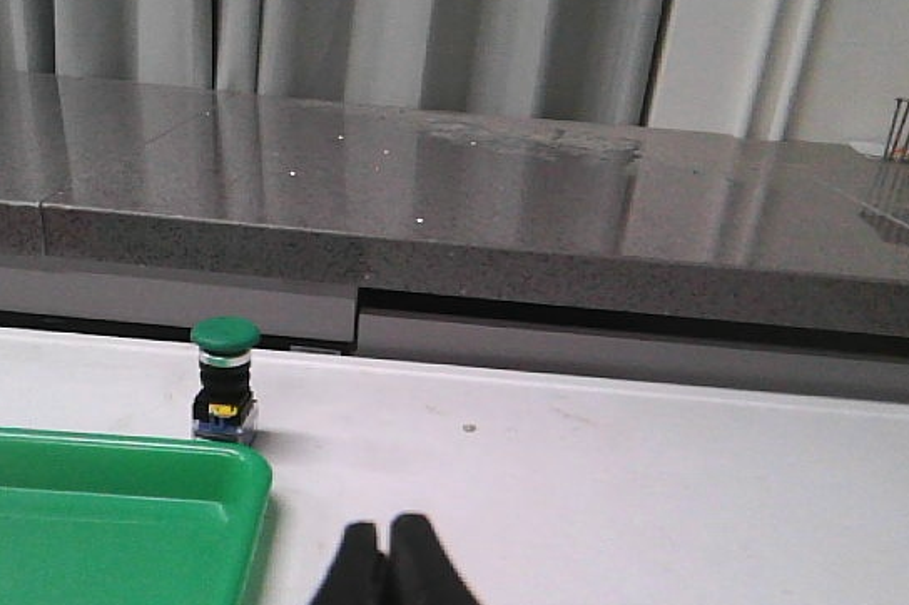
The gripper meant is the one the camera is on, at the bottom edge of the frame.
Distance from the fingertips to the green button at [221, 335]: 364 millimetres.
Along the gripper's pointing direction, the green tray at [49, 577] lies ahead of the fingertips by 230 millimetres.
Seen from the wrist camera, the green tray at [49, 577] is offset from the fingertips by 159 millimetres left.
